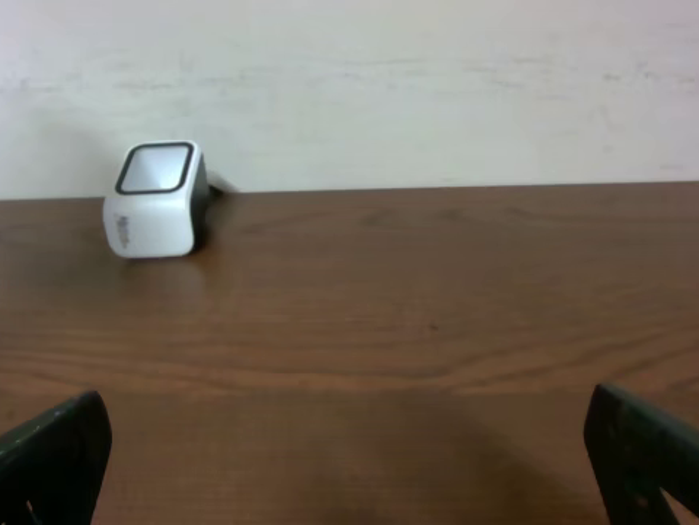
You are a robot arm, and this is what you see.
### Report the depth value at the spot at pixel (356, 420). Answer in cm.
around 30.0 cm

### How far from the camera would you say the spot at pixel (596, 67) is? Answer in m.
around 0.528 m

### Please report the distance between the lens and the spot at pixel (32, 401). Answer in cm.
around 32.2 cm

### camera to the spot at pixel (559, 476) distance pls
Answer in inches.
around 10.3 in

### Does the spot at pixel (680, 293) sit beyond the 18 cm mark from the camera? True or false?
true

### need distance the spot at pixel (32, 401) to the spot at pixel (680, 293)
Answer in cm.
around 51.2 cm

